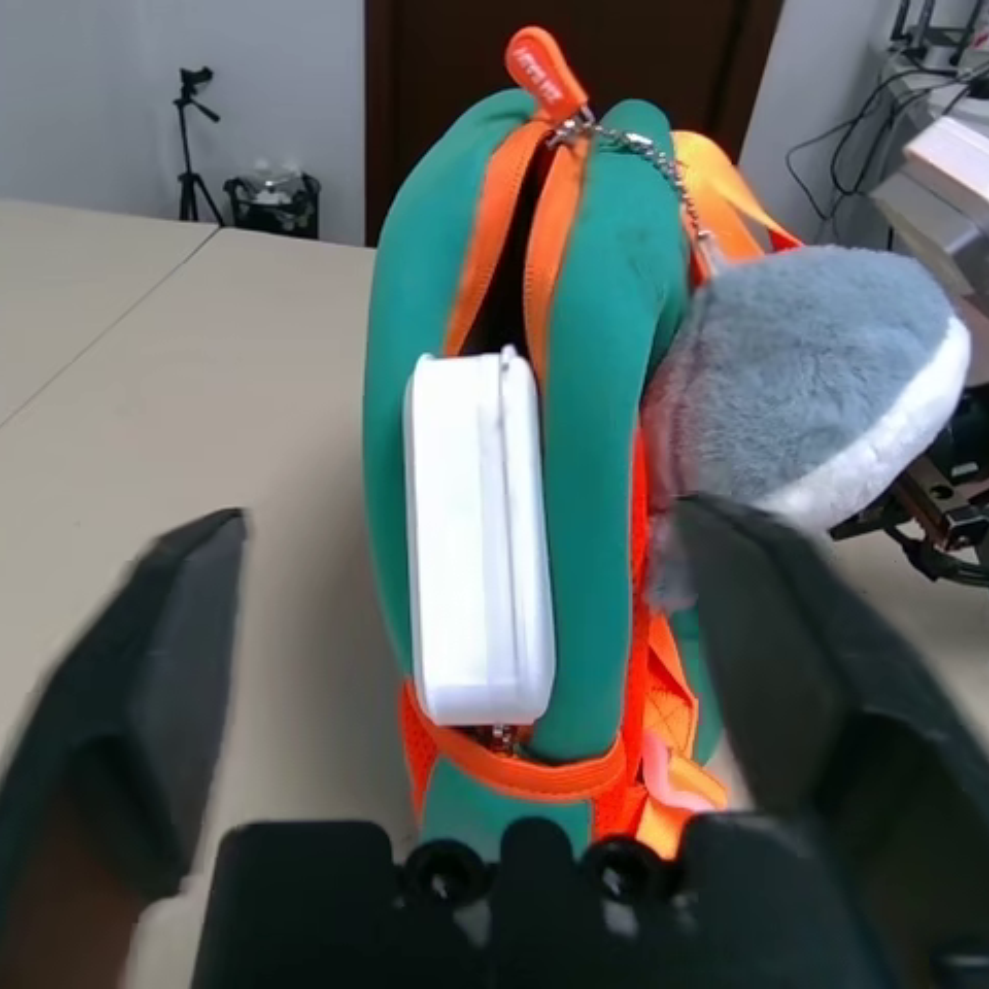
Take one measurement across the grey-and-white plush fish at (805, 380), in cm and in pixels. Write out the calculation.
Actual span: about 7.9 cm
Edge pixels: (650, 460), (953, 305)
Span in pixels = sqrt((953 - 650)^2 + (460 - 305)^2) = 340 px
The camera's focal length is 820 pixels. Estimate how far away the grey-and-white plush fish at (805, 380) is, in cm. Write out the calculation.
Depth = focal length * actual span / span in pixels = 820 * 7.9 / 340 = 19.1 cm
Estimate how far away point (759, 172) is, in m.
2.15
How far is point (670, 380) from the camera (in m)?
0.21
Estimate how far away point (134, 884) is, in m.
0.09
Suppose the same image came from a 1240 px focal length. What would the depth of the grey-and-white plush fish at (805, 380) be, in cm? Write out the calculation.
Depth = focal length * actual span / span in pixels = 1240 * 7.9 / 340 = 28.8 cm
